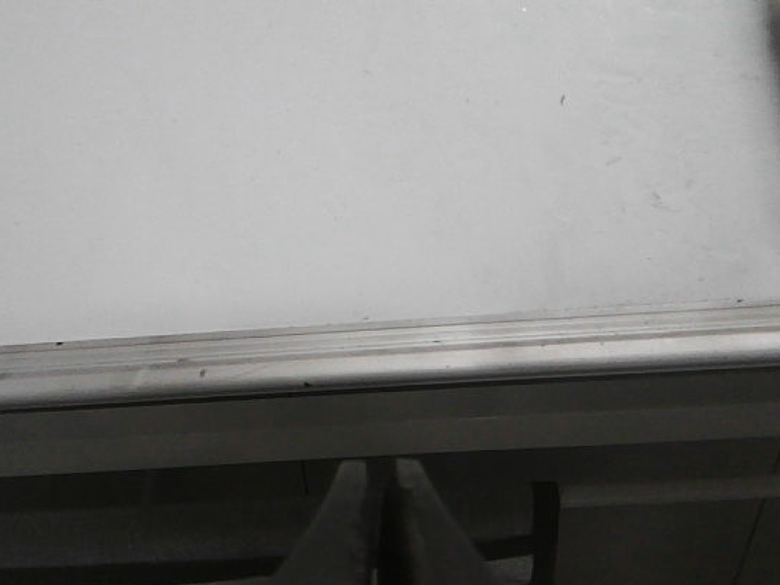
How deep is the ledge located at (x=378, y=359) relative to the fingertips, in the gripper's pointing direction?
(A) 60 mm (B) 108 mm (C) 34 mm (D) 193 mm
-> B
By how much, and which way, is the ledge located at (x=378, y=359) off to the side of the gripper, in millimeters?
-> Right by 2 mm
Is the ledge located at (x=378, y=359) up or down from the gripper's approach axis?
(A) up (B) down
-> B
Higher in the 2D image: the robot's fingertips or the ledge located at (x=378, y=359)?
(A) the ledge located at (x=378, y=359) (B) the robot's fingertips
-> A
